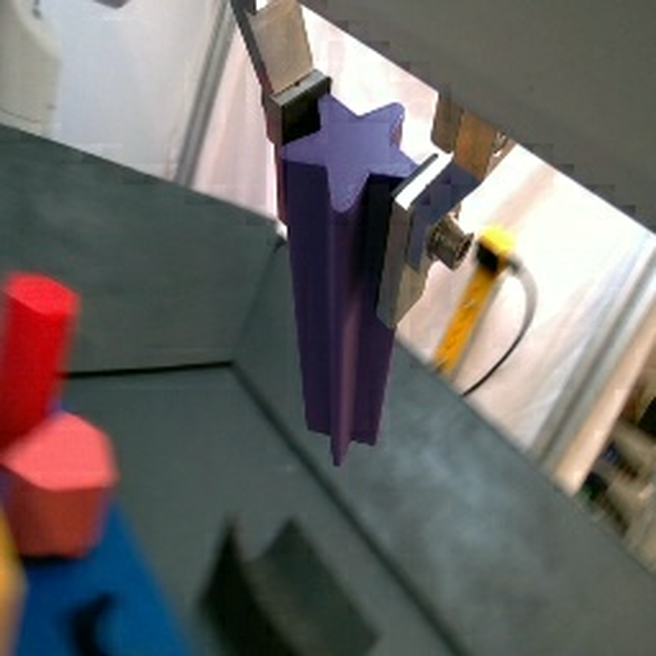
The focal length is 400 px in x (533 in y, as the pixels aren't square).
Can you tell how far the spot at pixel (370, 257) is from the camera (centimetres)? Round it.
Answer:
It's roughly 13 cm from the lens.
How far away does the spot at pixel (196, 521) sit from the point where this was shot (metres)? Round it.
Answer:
That's 0.40 m.
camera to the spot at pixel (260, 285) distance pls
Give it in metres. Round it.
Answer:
About 0.71 m.
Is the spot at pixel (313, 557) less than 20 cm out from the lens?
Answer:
Nope.
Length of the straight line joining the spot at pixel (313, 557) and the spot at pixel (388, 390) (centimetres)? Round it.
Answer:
Somewhere around 24 cm.
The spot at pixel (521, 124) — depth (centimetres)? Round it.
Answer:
Roughly 7 cm from the viewpoint.
